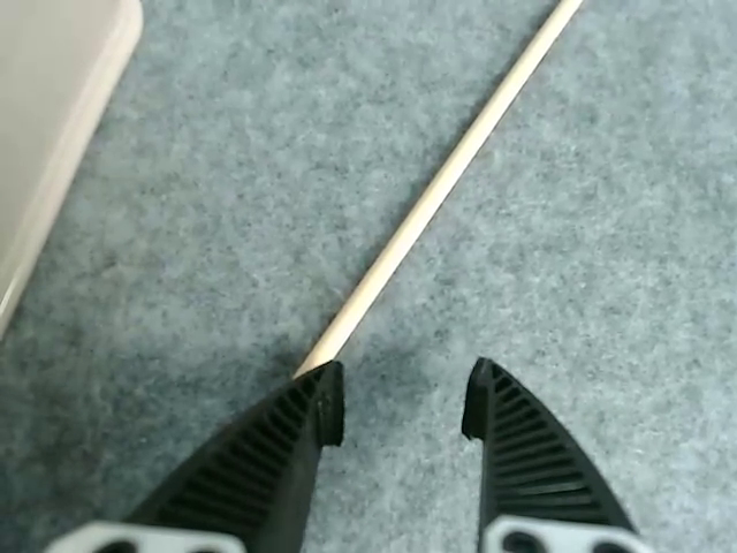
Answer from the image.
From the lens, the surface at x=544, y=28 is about 16.2 cm away.
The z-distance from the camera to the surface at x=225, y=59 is 14.9 cm.
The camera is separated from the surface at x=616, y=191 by 15.6 cm.
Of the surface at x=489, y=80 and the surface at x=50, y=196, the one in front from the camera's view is the surface at x=50, y=196.
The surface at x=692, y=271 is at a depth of 15.3 cm.
